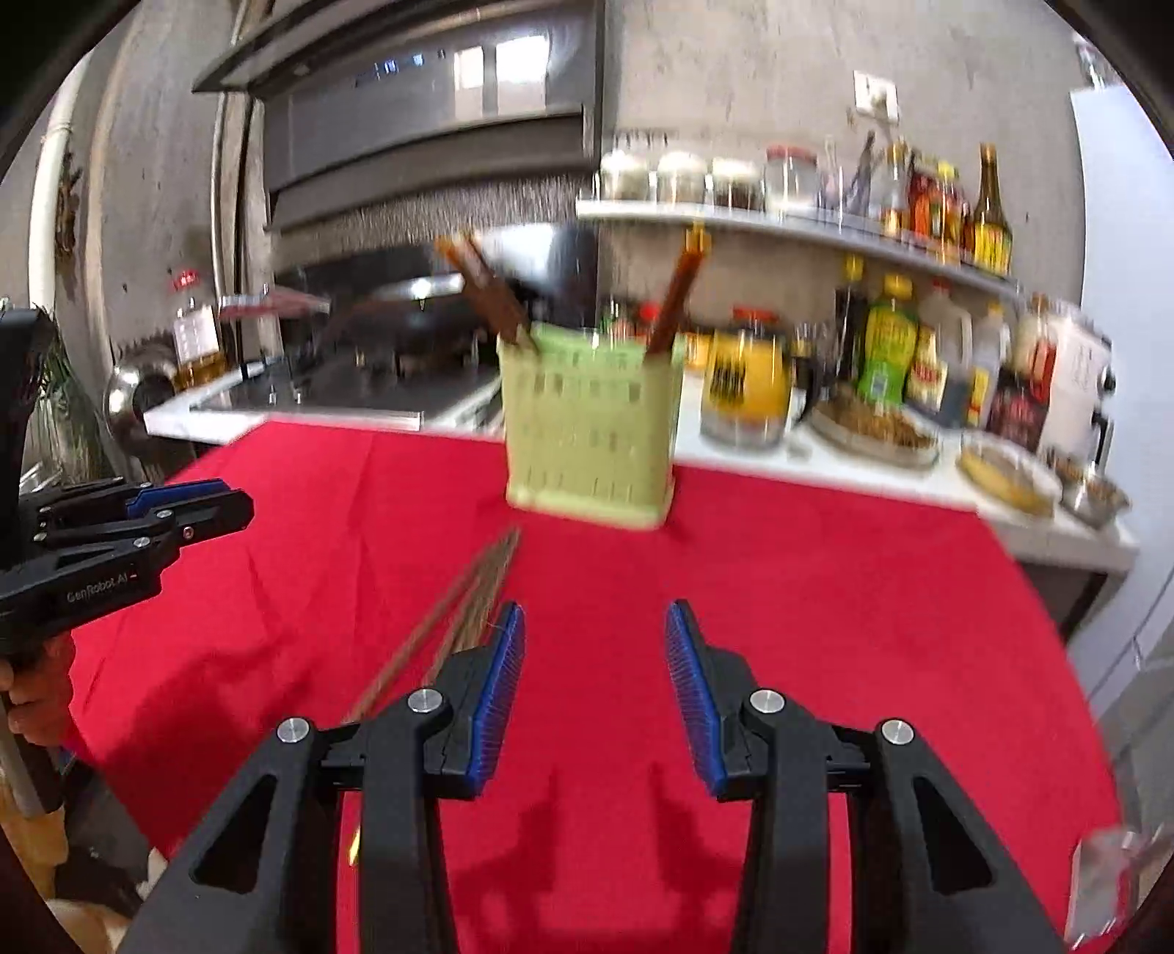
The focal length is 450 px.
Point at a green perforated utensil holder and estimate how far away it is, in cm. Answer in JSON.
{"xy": [588, 415], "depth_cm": 32.9}
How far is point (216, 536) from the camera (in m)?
0.146
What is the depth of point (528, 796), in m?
0.175
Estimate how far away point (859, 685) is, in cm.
22.0
